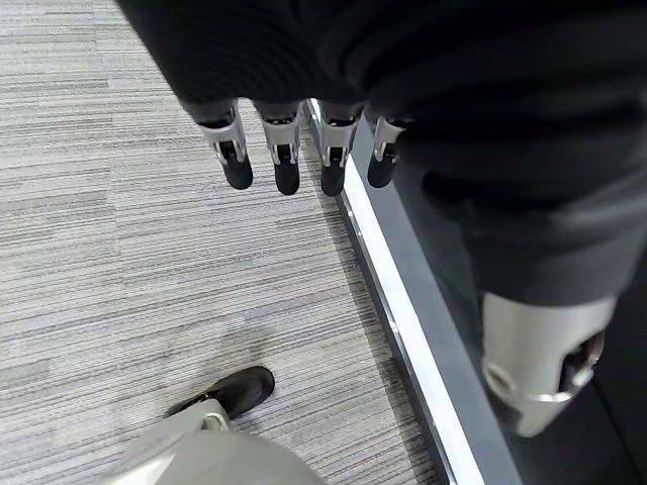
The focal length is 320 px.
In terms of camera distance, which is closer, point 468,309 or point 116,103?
point 468,309

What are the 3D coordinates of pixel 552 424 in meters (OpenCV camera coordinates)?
(0.371, 0.276, 0.526)

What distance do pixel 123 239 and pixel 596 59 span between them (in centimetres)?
72.3

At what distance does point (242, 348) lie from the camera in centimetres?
59.6

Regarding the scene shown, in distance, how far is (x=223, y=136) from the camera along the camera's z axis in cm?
11.7

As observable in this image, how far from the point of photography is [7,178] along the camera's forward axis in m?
0.604

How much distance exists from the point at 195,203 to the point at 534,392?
708 mm

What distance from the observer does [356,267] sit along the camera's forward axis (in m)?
0.712

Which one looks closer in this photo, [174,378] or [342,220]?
[174,378]

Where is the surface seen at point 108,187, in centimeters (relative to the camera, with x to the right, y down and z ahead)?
(-45.2, -14.8, 64.6)

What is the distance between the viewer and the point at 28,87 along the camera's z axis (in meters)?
0.682

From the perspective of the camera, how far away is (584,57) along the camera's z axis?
0.035 meters

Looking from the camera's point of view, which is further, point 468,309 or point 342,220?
point 342,220

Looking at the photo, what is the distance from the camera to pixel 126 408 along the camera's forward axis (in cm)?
51.9

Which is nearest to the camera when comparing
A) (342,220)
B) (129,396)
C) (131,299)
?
(129,396)

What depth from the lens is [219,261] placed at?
646 millimetres

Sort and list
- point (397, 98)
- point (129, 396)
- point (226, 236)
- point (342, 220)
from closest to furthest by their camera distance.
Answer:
point (397, 98) → point (129, 396) → point (226, 236) → point (342, 220)

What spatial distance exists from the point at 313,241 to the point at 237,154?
0.562m

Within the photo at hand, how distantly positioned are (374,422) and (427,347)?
203 mm

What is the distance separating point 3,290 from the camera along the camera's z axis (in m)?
0.536

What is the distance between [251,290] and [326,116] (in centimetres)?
57.0

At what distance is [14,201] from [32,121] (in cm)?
19.2

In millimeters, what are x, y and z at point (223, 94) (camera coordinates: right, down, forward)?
(-23, -35, 67)
